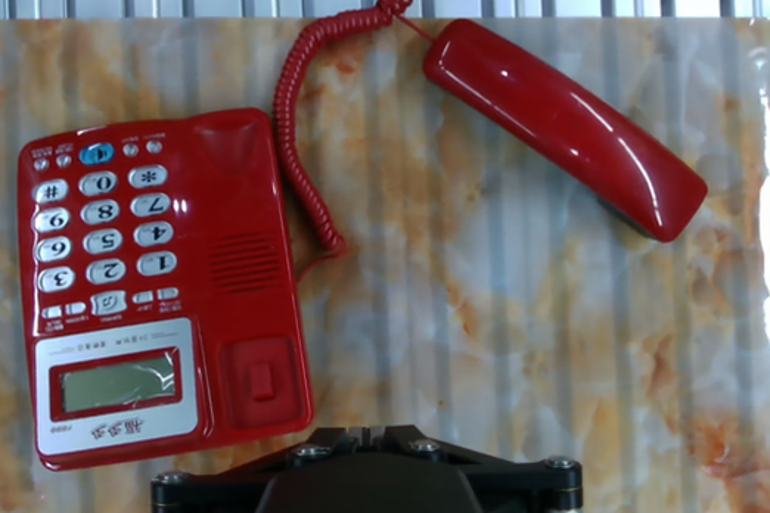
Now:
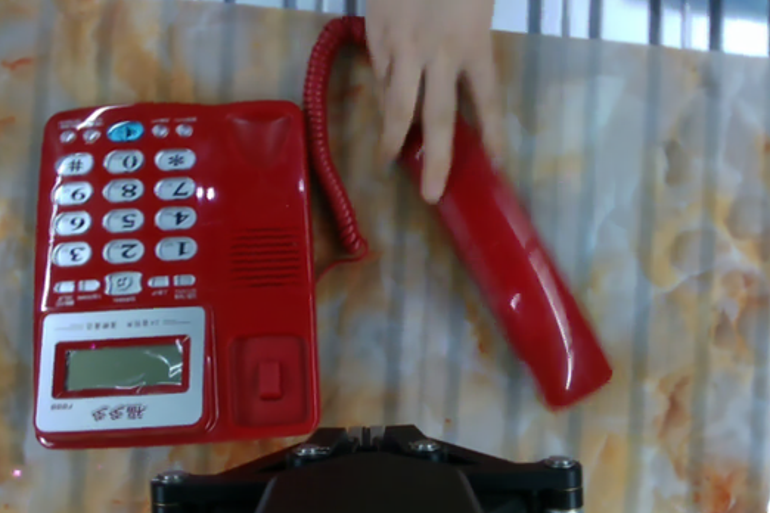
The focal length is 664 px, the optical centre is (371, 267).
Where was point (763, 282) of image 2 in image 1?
[735, 235]
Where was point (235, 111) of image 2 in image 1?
[202, 122]
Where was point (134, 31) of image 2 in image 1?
[96, 55]
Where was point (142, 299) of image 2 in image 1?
[128, 316]
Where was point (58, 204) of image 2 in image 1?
[38, 231]
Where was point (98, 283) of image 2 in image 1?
[84, 305]
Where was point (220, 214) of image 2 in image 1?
[196, 225]
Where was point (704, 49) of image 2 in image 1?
[657, 16]
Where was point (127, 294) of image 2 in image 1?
[113, 312]
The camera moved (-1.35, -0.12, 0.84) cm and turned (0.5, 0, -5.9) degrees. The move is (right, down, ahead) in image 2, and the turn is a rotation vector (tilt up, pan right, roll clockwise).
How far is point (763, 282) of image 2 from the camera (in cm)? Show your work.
Same point in image 1: (735, 235)
Lens distortion: small
Without the rotation = (735, 235) rotated by (-0.5, 0, 5.9) degrees = (736, 278)
Parallax in x = 736 - 763 = -27 px
Pixels from centre = 736 - 371 = 365 px
Depth = (focal length · move right - pixels from centre · move ahead) / parallax = (664 · (-1.35) - 365 · 0.84) / (-27) = (-896.4 - 306.6) / (-27) = -1203 / (-27) = 44.6 cm
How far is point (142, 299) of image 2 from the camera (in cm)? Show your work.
Same point in image 1: (128, 316)
Lens distortion: small
Without the rotation = (128, 316) rotated by (-0.5, 0, 5.9) degrees = (124, 297)
Parallax in x = 124 - 142 = -18 px
Pixels from centre = 124 - 371 = -247 px
Depth = (focal length · move right - pixels from centre · move ahead) / parallax = (664 · (-1.35) - (-247) · 0.84) / (-18) = (-896.4 - (-207.48)) / (-18) = -688.92 / (-18) = 38.3 cm
